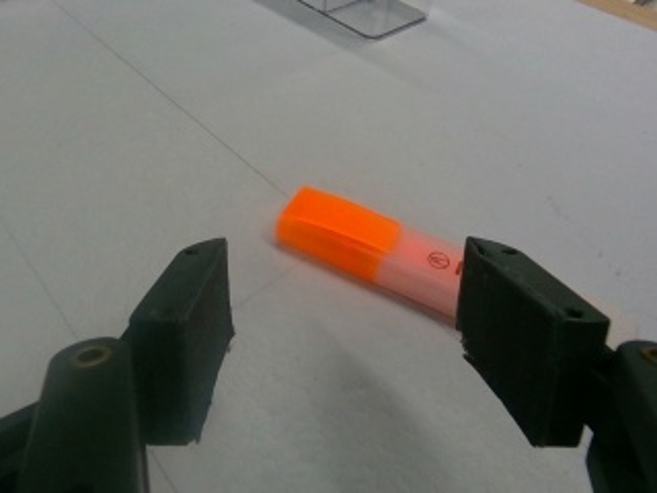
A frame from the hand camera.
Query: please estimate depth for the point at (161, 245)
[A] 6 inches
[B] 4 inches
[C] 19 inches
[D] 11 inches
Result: A
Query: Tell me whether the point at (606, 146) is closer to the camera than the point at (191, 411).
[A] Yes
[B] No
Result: B
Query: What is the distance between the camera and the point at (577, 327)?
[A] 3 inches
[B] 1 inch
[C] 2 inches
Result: A
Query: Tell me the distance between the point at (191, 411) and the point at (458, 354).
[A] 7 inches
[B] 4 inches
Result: B
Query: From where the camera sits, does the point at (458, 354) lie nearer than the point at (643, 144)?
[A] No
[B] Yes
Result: B
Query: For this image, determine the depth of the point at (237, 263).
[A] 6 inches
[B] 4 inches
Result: A
